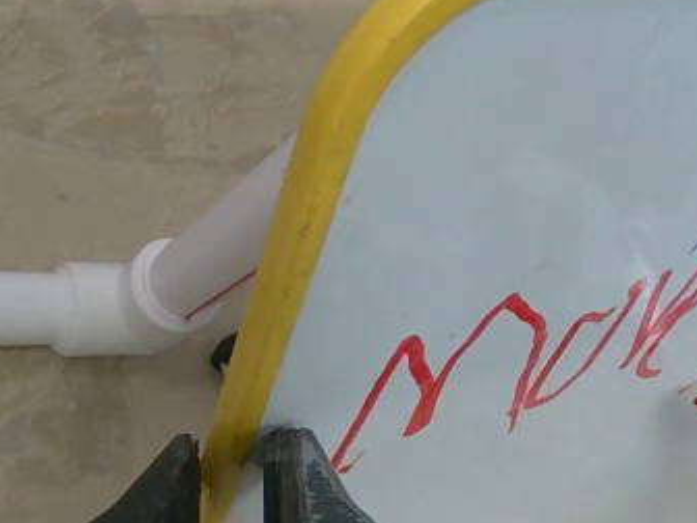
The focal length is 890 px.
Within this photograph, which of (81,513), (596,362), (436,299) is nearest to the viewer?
(436,299)

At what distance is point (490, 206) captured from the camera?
135mm

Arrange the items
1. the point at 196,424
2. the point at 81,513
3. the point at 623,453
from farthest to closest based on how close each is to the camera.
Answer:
the point at 196,424
the point at 81,513
the point at 623,453

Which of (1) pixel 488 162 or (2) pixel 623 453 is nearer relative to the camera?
(1) pixel 488 162

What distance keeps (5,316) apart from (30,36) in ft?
0.421

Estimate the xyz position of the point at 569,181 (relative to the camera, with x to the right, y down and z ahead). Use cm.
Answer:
(3.4, -1.2, 14.2)

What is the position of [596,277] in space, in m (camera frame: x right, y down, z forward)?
(0.046, 0.003, 0.170)

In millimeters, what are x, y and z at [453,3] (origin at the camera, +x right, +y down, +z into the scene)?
(12, -29, 101)

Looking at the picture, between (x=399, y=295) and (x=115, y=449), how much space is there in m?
0.209

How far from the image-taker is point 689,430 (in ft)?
0.906

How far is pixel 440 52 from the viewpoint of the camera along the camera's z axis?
0.106m

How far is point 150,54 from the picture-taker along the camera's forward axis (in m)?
0.385

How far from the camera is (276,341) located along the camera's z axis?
127 millimetres

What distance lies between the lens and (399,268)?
13.2cm

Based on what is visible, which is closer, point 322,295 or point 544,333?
point 322,295

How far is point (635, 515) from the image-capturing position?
0.310 metres

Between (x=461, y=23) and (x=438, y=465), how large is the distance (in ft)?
0.361

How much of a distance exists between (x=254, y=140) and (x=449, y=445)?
0.242 m

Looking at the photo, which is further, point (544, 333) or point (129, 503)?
point (544, 333)

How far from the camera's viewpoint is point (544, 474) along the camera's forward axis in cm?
23.0

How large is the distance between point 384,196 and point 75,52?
283 millimetres

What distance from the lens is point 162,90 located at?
1.253 ft

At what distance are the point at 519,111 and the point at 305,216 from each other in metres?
0.033
